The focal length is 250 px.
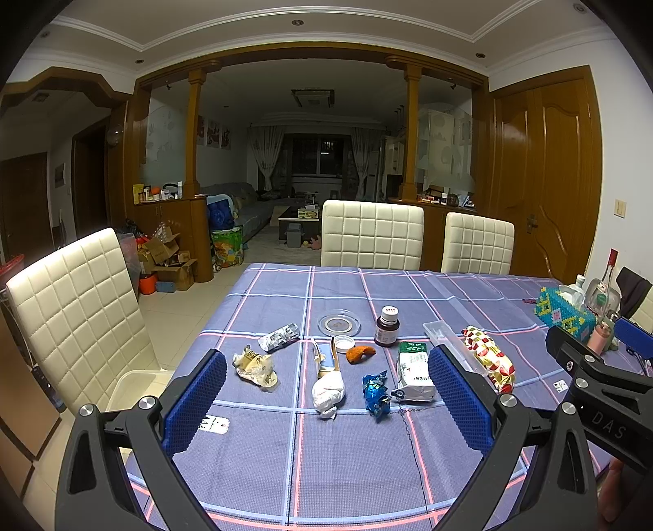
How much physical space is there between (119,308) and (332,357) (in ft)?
1.96

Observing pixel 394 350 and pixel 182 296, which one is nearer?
pixel 394 350

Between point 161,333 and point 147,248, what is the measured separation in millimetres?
935

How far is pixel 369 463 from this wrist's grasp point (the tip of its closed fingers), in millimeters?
219

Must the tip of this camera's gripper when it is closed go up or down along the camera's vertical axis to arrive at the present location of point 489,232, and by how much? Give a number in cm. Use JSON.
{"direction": "up", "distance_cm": 23.1}

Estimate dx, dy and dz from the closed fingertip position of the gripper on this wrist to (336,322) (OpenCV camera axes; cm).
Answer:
(2.0, 5.9, 39.0)

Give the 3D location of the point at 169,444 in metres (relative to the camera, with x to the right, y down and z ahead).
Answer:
(-0.051, 0.054, 0.055)

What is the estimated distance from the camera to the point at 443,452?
23.9 cm

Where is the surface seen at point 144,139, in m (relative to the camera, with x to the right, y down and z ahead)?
(-2.008, -1.519, 1.900)

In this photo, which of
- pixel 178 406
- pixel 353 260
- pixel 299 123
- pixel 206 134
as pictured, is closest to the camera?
pixel 178 406

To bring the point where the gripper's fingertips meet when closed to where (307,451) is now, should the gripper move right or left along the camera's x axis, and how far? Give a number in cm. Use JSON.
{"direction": "left", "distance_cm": 2.3}

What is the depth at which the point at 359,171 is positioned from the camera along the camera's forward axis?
5.19 meters

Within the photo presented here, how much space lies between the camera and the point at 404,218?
2.993ft

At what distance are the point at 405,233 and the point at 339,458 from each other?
0.83 meters

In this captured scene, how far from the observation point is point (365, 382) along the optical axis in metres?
0.35

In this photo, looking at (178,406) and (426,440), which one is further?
(426,440)

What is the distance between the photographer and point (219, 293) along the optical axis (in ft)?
7.19

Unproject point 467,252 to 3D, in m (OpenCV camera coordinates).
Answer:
(0.588, -0.106, 0.930)

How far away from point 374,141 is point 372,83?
2.28m

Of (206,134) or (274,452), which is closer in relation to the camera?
(274,452)

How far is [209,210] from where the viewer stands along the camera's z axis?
2.60 metres

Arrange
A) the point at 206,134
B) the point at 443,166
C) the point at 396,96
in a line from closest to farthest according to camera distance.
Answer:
the point at 443,166
the point at 396,96
the point at 206,134

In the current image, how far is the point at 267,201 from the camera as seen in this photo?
5442 millimetres

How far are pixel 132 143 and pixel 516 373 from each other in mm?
3234

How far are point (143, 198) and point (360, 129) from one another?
4.57 m

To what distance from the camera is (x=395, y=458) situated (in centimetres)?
24.0

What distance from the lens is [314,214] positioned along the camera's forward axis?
353.1 cm
